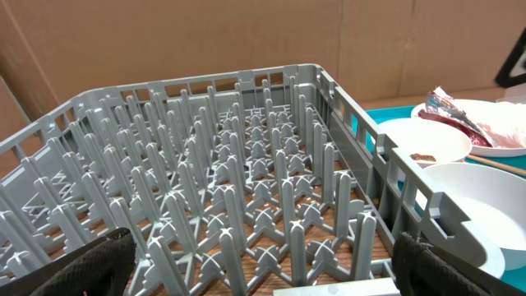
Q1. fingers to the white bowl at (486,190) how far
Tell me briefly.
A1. 32.1 cm.

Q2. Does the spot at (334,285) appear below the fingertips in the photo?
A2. Yes.

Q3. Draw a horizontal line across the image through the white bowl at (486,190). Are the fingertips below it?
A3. Yes.

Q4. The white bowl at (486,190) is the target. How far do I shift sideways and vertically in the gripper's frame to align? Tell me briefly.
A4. You'd move 25.0 cm right and 10.0 cm down.

